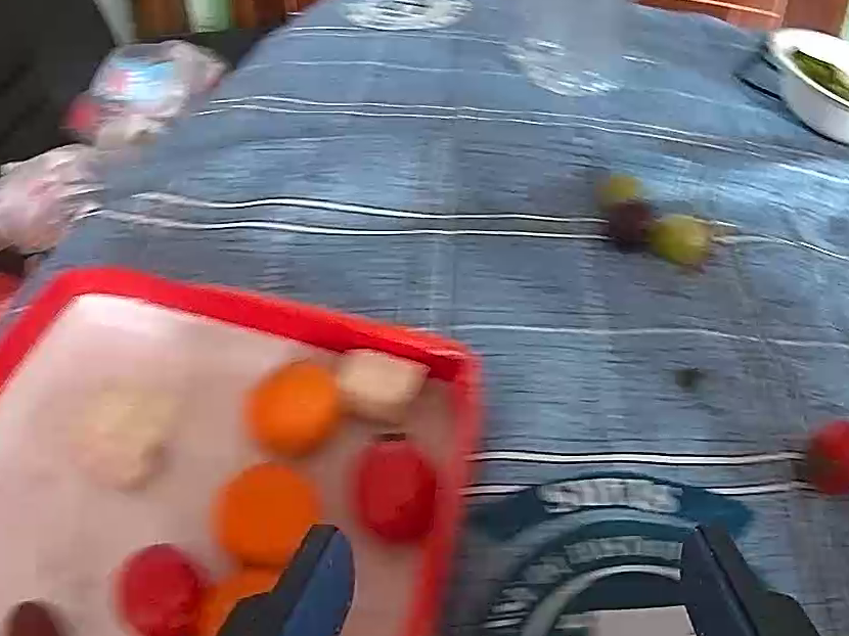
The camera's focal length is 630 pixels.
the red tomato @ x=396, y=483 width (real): 1.0 inches
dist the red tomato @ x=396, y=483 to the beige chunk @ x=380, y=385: 1.7 inches
